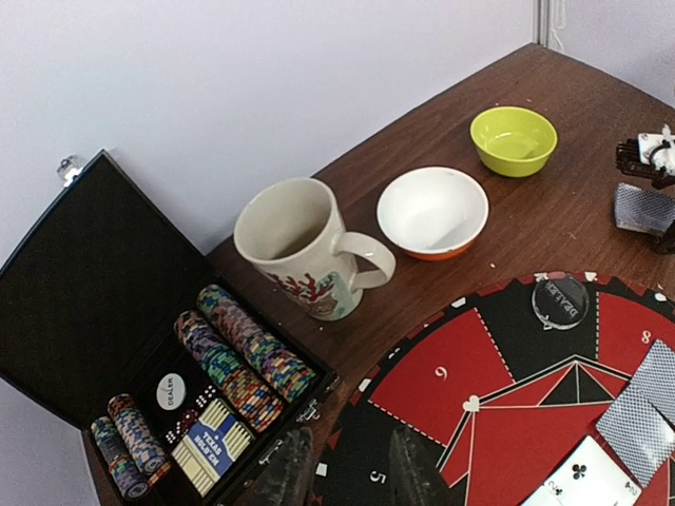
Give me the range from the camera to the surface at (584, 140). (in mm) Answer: Around 423mm.
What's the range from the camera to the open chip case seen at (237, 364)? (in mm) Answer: Around 346mm.
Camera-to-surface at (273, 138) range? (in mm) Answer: Around 456mm.
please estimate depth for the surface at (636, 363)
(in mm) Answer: Around 261mm.
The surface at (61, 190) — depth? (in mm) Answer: Around 319mm.
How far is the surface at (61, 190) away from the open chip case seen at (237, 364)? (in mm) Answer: Around 295mm.
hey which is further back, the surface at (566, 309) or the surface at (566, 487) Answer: The surface at (566, 309).
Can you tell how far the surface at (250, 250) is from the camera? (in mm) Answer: Around 301mm.
